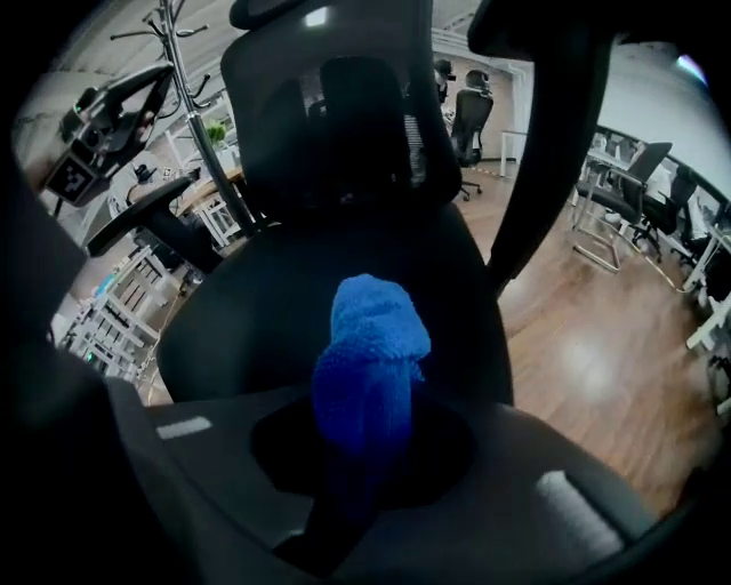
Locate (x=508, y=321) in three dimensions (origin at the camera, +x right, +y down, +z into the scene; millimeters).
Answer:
(637, 142, 642)

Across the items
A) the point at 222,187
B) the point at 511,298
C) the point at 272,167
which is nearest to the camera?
the point at 272,167

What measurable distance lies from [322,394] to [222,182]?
2.405ft

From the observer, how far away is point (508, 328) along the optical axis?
0.623 m

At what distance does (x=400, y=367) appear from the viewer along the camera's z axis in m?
0.071

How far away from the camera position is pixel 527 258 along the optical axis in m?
0.126

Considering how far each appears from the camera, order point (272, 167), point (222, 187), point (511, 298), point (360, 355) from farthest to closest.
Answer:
point (511, 298) > point (222, 187) > point (272, 167) > point (360, 355)

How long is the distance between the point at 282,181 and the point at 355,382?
1.420ft

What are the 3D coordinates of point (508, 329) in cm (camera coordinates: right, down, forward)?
(61.8, 17.3, 61.9)

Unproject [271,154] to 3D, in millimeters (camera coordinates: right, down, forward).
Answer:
(-202, -286, 283)

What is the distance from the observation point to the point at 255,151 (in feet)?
0.917

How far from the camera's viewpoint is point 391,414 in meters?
0.064

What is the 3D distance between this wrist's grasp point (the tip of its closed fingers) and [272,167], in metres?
0.427

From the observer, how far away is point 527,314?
0.635m

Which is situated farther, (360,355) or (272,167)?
(272,167)

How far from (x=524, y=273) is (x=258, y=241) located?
4.103ft

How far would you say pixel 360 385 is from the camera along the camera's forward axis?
0.215 feet

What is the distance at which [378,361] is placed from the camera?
0.223ft

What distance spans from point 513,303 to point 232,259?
42.87 inches

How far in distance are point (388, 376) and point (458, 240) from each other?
21.7cm

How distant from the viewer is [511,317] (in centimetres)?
65.5

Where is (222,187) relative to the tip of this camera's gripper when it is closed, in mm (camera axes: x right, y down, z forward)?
(-496, -408, 337)

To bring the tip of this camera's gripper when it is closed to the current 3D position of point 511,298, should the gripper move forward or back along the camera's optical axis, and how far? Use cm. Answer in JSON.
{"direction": "forward", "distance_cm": 61.0}

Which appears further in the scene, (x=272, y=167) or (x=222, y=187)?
(x=222, y=187)

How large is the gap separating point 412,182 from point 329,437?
1.261ft
